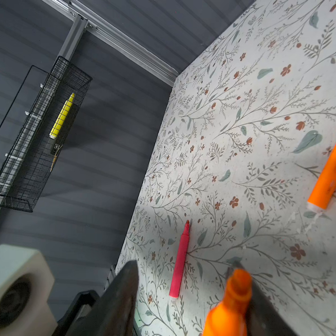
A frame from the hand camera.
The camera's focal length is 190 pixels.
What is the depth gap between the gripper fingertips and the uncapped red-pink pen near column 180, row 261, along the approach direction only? Approximately 16.0cm
